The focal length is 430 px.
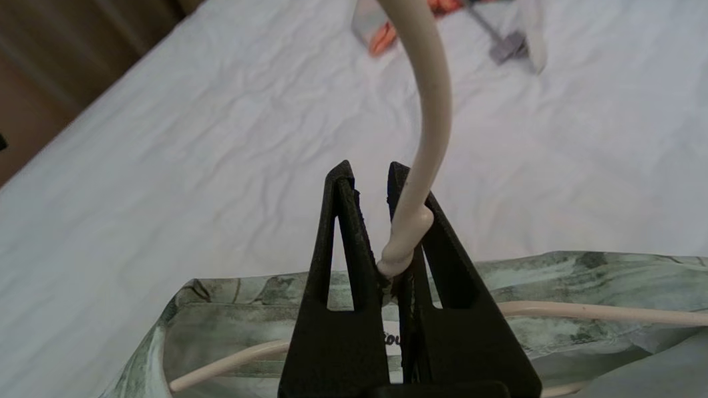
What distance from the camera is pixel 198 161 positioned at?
639 mm

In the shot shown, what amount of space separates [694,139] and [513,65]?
232mm

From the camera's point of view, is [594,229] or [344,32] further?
[344,32]

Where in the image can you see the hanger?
[427,117]

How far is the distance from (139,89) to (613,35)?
2.546ft

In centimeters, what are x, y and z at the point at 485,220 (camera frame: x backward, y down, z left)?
(-49.2, 2.4, -14.9)

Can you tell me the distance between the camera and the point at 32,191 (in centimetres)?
70.9

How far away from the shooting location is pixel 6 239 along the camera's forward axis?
26.28 inches

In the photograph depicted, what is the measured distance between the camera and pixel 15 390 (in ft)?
1.72

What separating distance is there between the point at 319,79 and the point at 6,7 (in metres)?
1.17

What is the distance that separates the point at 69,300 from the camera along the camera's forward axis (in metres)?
0.56

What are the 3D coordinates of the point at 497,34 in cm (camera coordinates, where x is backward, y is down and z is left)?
(-64.1, -24.7, -21.4)

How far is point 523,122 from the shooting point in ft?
1.80

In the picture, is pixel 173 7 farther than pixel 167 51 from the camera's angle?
Yes

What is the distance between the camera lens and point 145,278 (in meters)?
0.55

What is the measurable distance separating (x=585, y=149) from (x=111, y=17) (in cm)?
150.8

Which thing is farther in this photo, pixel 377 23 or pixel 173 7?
pixel 173 7

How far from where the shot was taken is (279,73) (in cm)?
70.0
